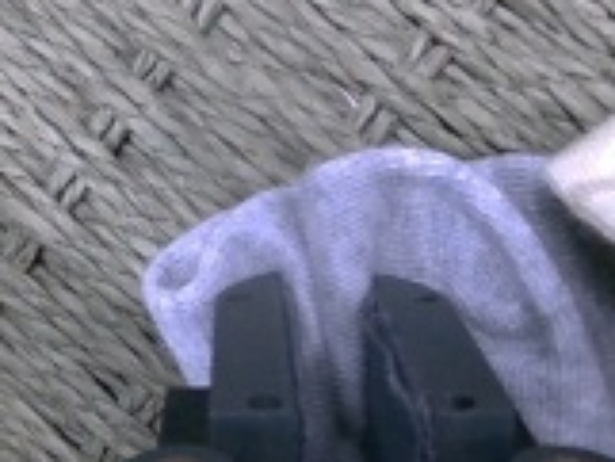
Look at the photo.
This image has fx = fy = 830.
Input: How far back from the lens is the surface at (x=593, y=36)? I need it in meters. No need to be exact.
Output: That's 0.11 meters.
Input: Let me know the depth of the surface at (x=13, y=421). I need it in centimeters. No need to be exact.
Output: It's roughly 12 centimeters from the lens.
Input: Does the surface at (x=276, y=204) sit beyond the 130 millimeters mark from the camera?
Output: No
